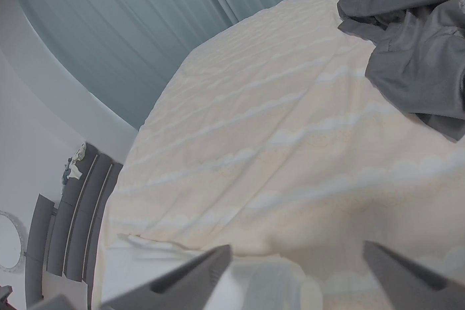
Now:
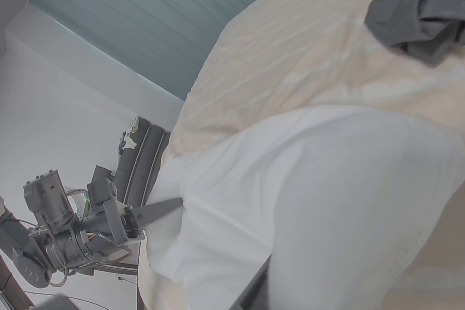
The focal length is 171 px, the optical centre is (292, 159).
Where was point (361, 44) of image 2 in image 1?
[370, 104]
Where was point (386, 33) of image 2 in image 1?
[403, 95]
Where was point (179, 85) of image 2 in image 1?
[133, 112]
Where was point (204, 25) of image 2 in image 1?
[167, 50]
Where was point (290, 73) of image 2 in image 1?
[280, 129]
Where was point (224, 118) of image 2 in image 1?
[187, 176]
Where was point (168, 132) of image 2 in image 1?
[117, 164]
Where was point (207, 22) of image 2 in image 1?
[170, 47]
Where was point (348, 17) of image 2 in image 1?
[345, 66]
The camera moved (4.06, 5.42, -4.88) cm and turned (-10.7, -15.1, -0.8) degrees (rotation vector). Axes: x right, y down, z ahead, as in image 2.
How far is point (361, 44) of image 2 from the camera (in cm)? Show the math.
Match in image 1: (370, 104)
Lens distortion: too large to triangulate
Depth by eye ≈ 17.8 cm
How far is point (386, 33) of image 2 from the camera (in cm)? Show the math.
Match in image 1: (403, 95)
Lens distortion: too large to triangulate
Depth by eye ≈ 14.7 cm
